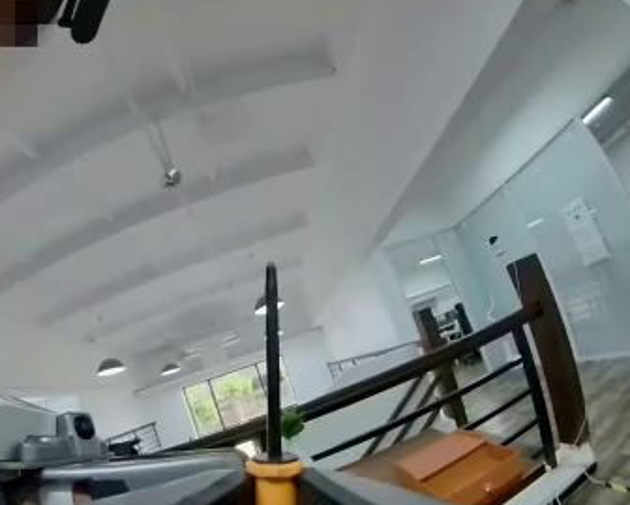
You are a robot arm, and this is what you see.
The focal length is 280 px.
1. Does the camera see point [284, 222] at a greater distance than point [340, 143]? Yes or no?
Yes.
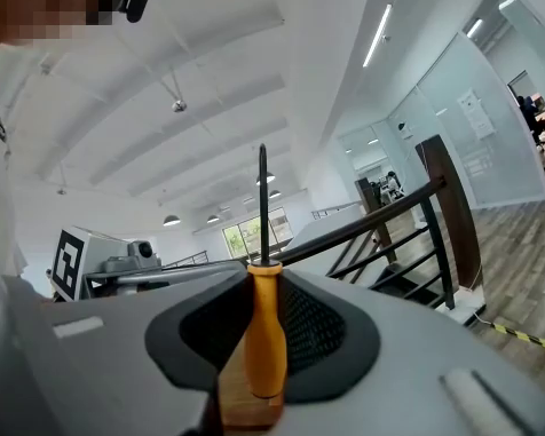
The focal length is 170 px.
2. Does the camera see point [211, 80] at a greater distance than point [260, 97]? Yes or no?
No.
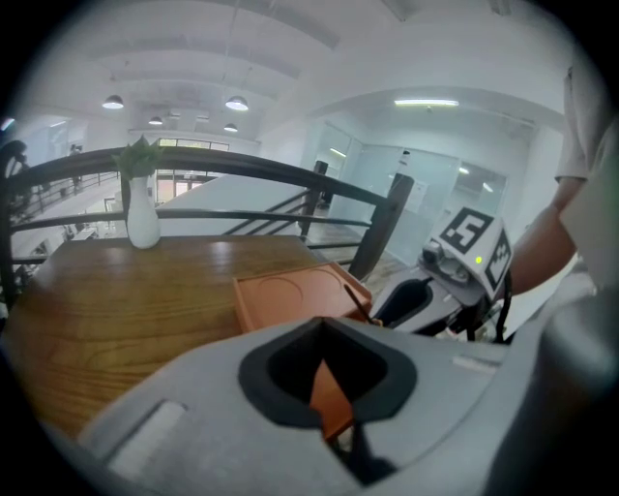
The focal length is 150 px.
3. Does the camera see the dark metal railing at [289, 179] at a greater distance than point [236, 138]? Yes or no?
No.
